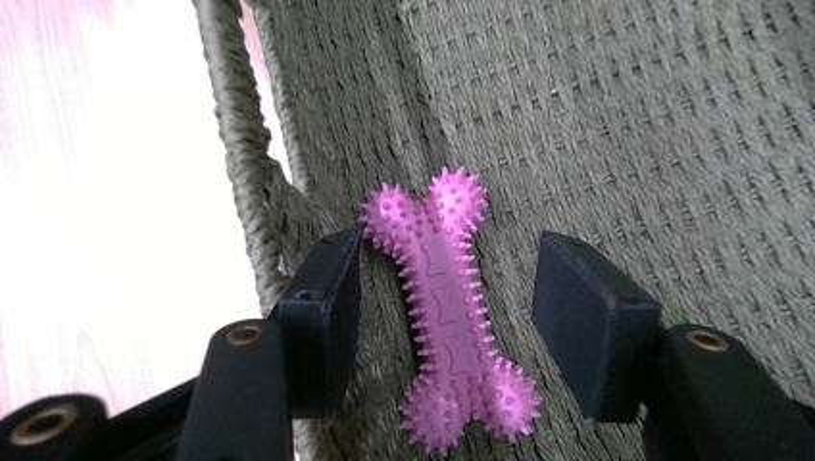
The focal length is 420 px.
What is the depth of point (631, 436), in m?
0.185
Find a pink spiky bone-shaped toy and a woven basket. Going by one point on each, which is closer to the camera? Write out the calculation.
Pink spiky bone-shaped toy: at (471, 387), depth ≈ 17.2 cm
Woven basket: at (621, 110), depth ≈ 20.8 cm
Compare the depths: 17.2 < 20.8
Closer to the camera: pink spiky bone-shaped toy
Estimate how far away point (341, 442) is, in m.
0.087
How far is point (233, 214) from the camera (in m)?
0.232
